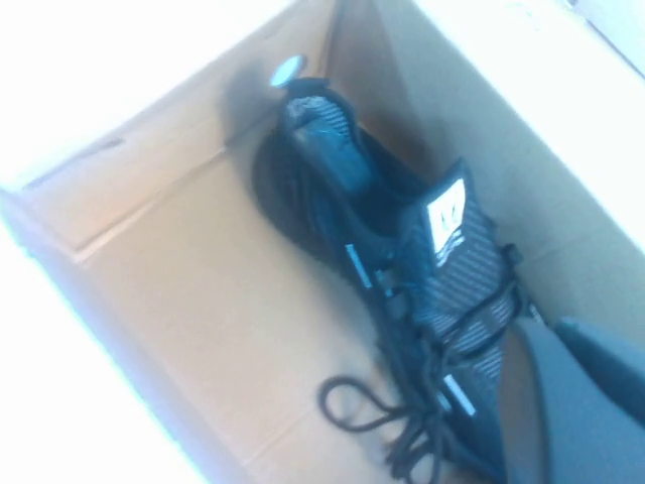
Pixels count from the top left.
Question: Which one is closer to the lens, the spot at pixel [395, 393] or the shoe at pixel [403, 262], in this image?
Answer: shoe at pixel [403, 262]

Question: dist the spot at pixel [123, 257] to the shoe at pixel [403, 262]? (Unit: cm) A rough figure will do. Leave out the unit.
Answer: 18

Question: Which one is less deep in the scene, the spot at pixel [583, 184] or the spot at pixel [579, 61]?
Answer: spot at pixel [583, 184]

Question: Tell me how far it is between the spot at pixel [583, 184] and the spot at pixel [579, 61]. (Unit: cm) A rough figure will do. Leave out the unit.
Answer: 14

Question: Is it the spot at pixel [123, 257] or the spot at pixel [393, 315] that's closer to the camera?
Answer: spot at pixel [393, 315]

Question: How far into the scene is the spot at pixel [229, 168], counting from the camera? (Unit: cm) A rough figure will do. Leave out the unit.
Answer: 40

